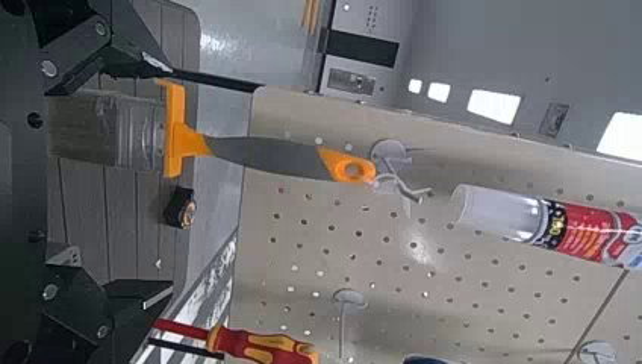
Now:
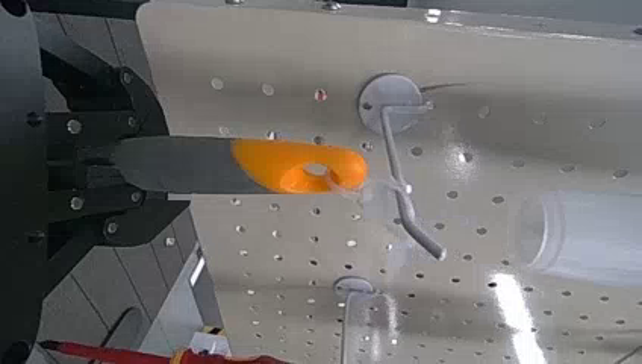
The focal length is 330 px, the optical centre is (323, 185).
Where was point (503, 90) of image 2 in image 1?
[449, 154]
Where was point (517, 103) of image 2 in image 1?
[457, 163]
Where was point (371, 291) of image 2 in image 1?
[361, 304]
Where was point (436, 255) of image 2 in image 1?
[417, 203]
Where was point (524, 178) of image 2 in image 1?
hidden
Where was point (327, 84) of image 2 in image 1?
[354, 141]
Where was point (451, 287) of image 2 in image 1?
[421, 302]
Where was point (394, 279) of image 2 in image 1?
[380, 293]
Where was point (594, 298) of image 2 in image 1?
[520, 314]
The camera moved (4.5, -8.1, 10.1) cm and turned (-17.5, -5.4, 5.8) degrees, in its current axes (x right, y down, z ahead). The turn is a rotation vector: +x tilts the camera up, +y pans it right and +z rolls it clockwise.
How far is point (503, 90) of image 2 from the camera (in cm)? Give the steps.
In image 1: (449, 154)
Lens distortion: small
With the camera's turn undone = (449, 154) rotated by (17.5, 5.4, -5.8) degrees = (490, 25)
Disparity in y = 25 - 90 = -65 px
Pixels from centre = 25 - 185 = -160 px
Depth = (focal length × move down - pixels from centre × move ahead) / disparity = (330 × (-8.1) - (-160) × 10.1) / (-65) = (-2673 - (-1616)) / (-65) = -1057 / (-65) = 16.3 cm
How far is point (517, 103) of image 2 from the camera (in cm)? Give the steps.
In image 1: (457, 163)
Lens distortion: small
With the camera's turn undone = (457, 163) rotated by (17.5, 5.4, -5.8) degrees = (499, 35)
Disparity in y = 35 - 103 = -68 px
Pixels from centre = 35 - 185 = -150 px
Depth = (focal length × move down - pixels from centre × move ahead) / disparity = (330 × (-8.1) - (-150) × 10.1) / (-68) = (-2673 - (-1515)) / (-68) = -1158 / (-68) = 17.0 cm
